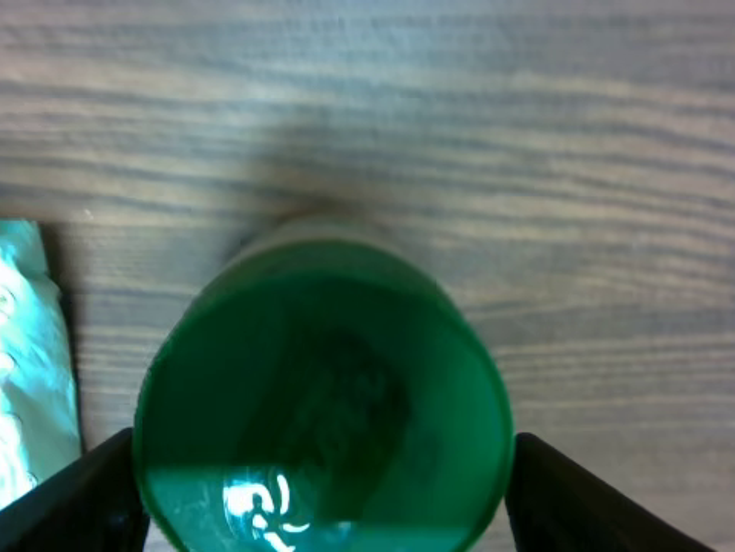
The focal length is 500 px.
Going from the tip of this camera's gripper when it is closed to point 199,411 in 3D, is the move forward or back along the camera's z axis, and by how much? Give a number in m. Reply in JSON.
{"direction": "back", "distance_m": 0.017}

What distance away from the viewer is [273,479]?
80 millimetres

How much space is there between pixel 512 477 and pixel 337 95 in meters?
0.115

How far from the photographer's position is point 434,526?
0.280ft

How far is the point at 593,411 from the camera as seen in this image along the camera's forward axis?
0.183m

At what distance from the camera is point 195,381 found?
0.254ft

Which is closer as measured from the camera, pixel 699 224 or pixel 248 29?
pixel 248 29

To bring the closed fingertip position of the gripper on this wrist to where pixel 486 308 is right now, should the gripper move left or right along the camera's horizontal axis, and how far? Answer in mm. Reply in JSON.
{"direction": "right", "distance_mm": 46}

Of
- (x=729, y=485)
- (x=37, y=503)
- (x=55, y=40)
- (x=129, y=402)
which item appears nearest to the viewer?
(x=37, y=503)

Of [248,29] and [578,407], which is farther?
[578,407]

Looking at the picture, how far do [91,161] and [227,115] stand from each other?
0.045 m

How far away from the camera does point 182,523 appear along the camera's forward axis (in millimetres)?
79

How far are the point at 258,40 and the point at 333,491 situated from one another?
0.127m

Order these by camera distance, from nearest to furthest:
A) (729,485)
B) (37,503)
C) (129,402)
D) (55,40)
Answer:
(37,503) → (55,40) → (129,402) → (729,485)

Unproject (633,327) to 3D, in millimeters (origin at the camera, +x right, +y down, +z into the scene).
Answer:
(92, 18, 178)

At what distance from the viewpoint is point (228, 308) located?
0.253ft

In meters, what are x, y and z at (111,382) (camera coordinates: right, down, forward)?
(-0.088, 0.037, 0.165)

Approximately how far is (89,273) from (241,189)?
0.057 m

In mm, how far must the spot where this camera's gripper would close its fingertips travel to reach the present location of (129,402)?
105

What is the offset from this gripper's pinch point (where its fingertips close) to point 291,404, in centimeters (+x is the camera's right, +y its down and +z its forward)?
(-0.6, -1.4, -1.6)

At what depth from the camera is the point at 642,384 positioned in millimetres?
183

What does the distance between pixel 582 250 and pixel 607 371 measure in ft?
0.149

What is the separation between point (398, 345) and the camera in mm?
81

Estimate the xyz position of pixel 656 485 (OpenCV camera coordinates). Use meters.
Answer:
(0.108, 0.078, 0.192)

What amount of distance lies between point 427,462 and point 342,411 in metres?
0.017

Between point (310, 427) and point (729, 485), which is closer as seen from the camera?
point (310, 427)

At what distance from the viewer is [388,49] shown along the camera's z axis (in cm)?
15.0
